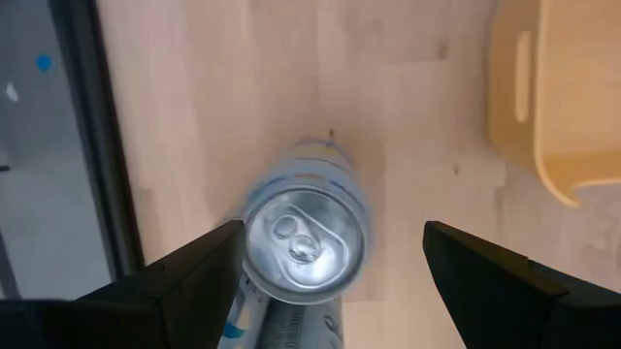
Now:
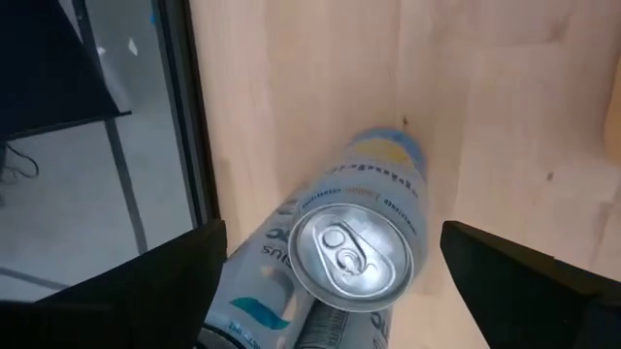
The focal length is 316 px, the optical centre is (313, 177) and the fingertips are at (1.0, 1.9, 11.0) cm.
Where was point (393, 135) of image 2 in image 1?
[323, 142]
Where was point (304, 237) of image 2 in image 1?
[253, 232]
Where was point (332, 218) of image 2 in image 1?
[281, 206]
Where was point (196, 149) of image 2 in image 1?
[114, 187]
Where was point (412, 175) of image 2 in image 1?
[349, 167]
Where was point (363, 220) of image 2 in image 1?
[313, 203]
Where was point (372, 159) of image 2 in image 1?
[310, 154]
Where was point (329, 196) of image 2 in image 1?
[276, 184]
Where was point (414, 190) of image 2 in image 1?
[353, 177]
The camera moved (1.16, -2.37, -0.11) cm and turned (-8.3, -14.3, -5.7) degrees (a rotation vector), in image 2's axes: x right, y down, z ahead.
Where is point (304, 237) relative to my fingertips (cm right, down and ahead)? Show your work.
In image 1: (253, 232)
Lens distortion: small
Corrected for the turn = (253, 232) rotated by (8.3, 14.3, 5.7) degrees = (330, 183)
Disparity in y = 183 − 237 = -54 px
Pixels from centre = 183 − 177 = 6 px
Depth = (focal length × move down − pixels from centre × move ahead) ÷ disparity = (316 × (-2.37) − 6 × (-0.11)) ÷ (-54) = (-748.92 − (-0.66)) ÷ (-54) = -748.26 ÷ (-54) = 13.9 cm
Right of the camera = (x − centre x) × depth ÷ focal length = (304 − 313) × 13.9 ÷ 316 = -0.4 cm
Down from the camera = (y − centre y) × depth ÷ focal length = (237 − 177) × 13.9 ÷ 316 = 2.6 cm
From the fingertips = (right, down, depth) − fingertips = (-0.4, 2.6, 13.9) − (1.0, 1.9, 11.0) = (-1.4, 0.7, 2.9) cm
Is that point where the fingertips would close? no
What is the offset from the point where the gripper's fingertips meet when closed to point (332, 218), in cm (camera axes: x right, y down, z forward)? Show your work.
In image 1: (281, 206)
Lens distortion: small
Corrected for the turn = (281, 206) rotated by (8.3, 14.3, 5.7) degrees = (360, 161)
Disparity in y = 161 − 218 = -57 px
Pixels from centre = 161 − 177 = -16 px
Depth = (focal length × move down − pixels from centre × move ahead) ÷ disparity = (316 × (-2.37) − (-16) × (-0.11)) ÷ (-57) = (-748.92 − 1.76) ÷ (-57) = -750.68 ÷ (-57) = 13.2 cm
Right of the camera = (x − centre x) × depth ÷ focal length = (332 − 313) × 13.2 ÷ 316 = 0.8 cm
Down from the camera = (y − centre y) × depth ÷ focal length = (218 − 177) × 13.2 ÷ 316 = 1.7 cm
From the fingertips = (right, down, depth) − fingertips = (0.8, 1.7, 13.2) − (1.0, 1.9, 11.0) = (-0.2, -0.2, 2.2) cm
Is that point where the fingertips would close? no
